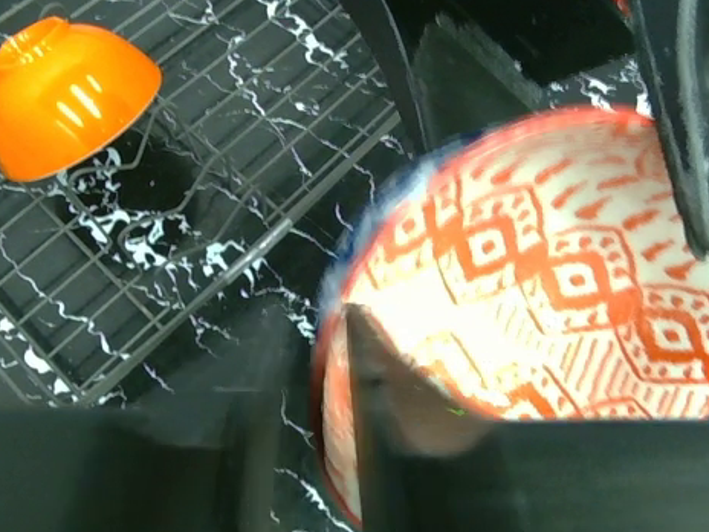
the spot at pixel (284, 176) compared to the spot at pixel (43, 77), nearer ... The spot at pixel (43, 77)
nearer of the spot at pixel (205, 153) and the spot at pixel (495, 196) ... The spot at pixel (495, 196)
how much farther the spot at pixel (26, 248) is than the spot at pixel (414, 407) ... 13 inches
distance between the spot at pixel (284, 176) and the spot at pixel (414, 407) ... 15 inches
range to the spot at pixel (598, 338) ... 7 inches
